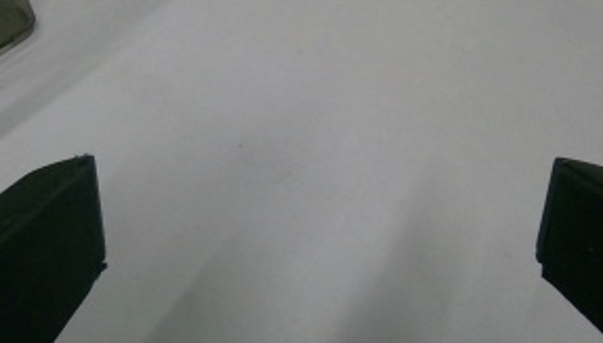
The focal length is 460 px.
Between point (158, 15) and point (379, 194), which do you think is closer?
point (379, 194)

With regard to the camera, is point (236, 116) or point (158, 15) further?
point (158, 15)

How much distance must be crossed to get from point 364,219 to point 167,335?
0.07m

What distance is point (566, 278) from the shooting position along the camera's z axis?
3.31 inches

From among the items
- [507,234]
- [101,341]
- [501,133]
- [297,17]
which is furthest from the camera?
[297,17]

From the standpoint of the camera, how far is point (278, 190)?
5.73 inches

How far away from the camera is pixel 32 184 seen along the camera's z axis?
73mm

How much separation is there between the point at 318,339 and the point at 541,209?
0.09 metres

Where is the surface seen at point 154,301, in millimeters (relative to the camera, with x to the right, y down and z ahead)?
(-40, 35, 123)

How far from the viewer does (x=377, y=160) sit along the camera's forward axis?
6.18 inches

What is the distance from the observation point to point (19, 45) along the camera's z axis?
0.537ft

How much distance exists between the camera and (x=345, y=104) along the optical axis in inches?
6.64

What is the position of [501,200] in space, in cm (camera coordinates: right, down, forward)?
(6.6, 0.9, 15.4)

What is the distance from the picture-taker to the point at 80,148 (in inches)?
5.67

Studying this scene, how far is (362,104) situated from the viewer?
0.556ft

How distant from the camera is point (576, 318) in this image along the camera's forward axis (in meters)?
0.14

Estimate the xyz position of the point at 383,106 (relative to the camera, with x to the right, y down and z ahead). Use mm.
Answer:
(30, -24, 170)

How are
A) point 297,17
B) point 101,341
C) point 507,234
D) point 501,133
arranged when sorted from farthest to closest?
point 297,17 → point 501,133 → point 507,234 → point 101,341

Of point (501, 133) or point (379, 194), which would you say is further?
point (501, 133)

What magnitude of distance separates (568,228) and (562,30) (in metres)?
0.16

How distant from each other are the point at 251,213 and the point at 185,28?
0.284 ft

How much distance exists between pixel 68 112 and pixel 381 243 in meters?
0.11

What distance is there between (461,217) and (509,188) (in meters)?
0.02
